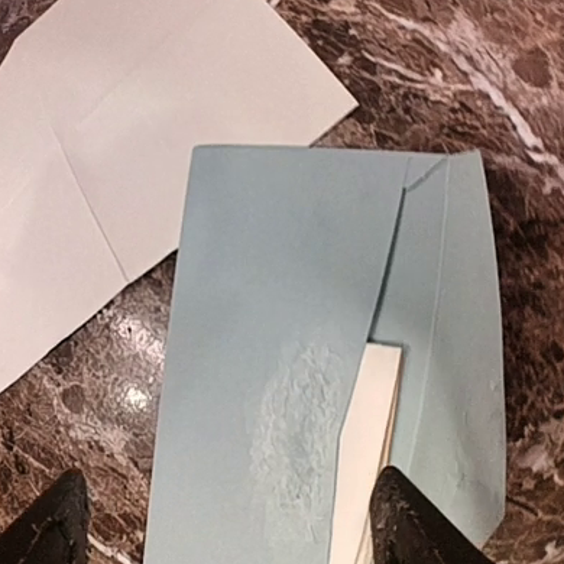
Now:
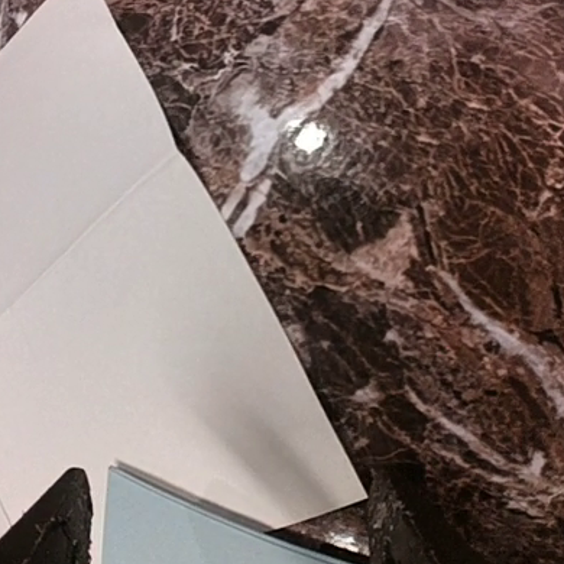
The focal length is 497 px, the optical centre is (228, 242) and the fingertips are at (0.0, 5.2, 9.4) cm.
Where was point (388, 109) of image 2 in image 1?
out of view
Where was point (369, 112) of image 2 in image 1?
out of view
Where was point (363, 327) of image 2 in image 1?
[338, 31]
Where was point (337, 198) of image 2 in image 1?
out of view
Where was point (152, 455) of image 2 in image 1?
[224, 127]
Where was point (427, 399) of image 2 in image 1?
[374, 54]
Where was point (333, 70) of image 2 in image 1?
out of view
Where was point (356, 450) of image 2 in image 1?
[344, 86]
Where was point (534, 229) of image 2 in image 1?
out of view
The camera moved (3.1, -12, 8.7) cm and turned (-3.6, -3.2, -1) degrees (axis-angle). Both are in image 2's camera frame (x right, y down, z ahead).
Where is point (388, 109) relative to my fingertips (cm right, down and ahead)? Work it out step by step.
In image 1: out of view, so can't triangulate
Depth ≈ 10.0 cm
Right of the camera ≈ 3.4 cm
Down from the camera ≈ -2.9 cm
Offset = (right, down, depth) − fingertips = (3.4, -2.9, 10.0) − (0.0, 5.2, 9.4) = (3.4, -8.1, 0.6) cm
Between the fingers? no
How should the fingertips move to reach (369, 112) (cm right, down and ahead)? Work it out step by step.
In image 1: out of view, so can't triangulate
Depth ≈ 10.2 cm
Right of the camera ≈ 3.1 cm
Down from the camera ≈ -2.8 cm
Offset = (right, down, depth) − fingertips = (3.1, -2.8, 10.2) − (0.0, 5.2, 9.4) = (3.1, -8.0, 0.8) cm
Between the fingers? no
